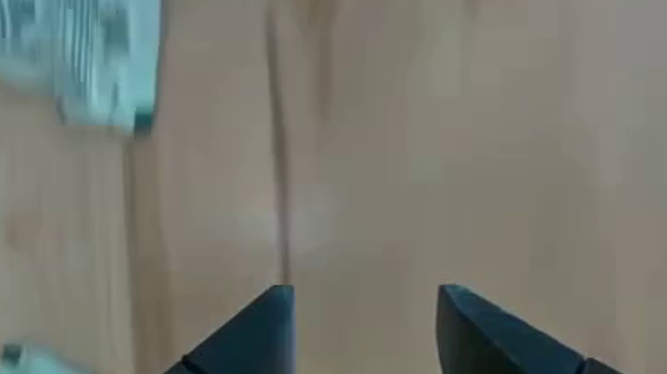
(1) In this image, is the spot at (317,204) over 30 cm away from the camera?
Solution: no
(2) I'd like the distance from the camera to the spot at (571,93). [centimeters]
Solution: 15.6 cm
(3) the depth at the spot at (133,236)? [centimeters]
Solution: 16.3 cm
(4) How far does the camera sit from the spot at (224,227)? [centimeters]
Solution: 16.1 cm
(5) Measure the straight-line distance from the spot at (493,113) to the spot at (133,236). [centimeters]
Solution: 10.3 cm
